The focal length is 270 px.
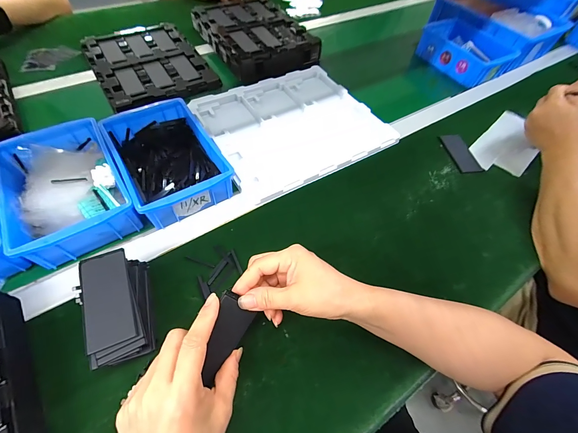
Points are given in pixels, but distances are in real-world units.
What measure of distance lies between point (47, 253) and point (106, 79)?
0.40 m

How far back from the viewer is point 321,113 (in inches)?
22.10

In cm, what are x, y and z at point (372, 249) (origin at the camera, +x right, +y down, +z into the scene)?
(12.2, 4.9, 39.5)

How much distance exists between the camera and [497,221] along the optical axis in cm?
43.5

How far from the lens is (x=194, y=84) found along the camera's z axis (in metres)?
0.56

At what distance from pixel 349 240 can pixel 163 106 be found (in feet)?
1.23

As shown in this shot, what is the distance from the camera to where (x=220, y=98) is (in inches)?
21.81

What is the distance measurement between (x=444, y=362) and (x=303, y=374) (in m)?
0.15

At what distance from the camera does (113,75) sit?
1.840 feet

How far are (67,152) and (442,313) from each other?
0.55 meters

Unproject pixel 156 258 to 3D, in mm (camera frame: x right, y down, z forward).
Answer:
(-176, 57, 361)

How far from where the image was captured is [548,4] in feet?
2.60

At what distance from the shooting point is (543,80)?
2.476 ft

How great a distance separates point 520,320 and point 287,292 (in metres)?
0.64

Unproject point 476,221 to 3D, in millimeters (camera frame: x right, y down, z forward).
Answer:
(301, 8, 435)

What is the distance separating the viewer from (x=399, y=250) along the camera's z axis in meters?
0.40

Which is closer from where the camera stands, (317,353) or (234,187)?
(317,353)

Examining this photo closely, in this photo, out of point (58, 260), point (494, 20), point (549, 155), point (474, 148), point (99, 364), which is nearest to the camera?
point (99, 364)

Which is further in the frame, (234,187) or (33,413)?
(234,187)

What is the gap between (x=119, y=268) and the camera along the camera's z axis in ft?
0.96

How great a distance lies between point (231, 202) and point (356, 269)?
0.693 ft

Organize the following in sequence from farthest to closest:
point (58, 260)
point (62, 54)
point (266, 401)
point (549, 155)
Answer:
1. point (62, 54)
2. point (549, 155)
3. point (58, 260)
4. point (266, 401)

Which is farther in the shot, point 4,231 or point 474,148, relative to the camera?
point 474,148
